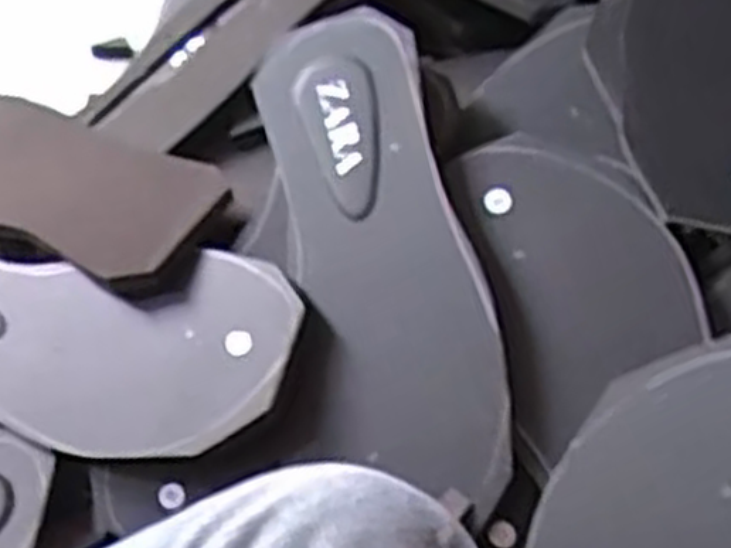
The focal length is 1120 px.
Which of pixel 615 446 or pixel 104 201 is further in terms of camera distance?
pixel 104 201

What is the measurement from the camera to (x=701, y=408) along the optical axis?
16.11 inches

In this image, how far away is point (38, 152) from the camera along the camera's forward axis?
0.581 meters

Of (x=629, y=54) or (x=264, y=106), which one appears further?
(x=264, y=106)

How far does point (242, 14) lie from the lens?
1.946 ft

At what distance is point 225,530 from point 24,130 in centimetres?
31.6

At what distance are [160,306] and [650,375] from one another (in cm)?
21.8

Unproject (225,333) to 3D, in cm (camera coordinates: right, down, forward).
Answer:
(-6.1, 2.6, 48.8)

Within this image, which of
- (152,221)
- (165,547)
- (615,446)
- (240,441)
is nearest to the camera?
(165,547)

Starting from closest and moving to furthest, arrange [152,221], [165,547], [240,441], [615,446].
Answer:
1. [165,547]
2. [615,446]
3. [240,441]
4. [152,221]

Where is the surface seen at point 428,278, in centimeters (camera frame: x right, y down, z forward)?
(2.7, 0.2, 47.9)

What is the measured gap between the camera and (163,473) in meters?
0.479

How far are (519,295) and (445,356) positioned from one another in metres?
0.048

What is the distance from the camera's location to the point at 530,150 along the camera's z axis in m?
0.494

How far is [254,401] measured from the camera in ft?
1.528

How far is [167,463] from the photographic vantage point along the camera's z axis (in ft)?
1.547

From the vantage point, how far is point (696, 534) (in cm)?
40.0

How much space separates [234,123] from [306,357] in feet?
0.493

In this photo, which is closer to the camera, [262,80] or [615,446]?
[615,446]

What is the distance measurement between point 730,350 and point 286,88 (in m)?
0.235

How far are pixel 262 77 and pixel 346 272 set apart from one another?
0.111 m

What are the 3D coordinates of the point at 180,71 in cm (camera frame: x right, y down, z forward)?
(-10.0, -10.9, 60.3)

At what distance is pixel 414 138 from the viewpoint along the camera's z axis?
0.492 meters
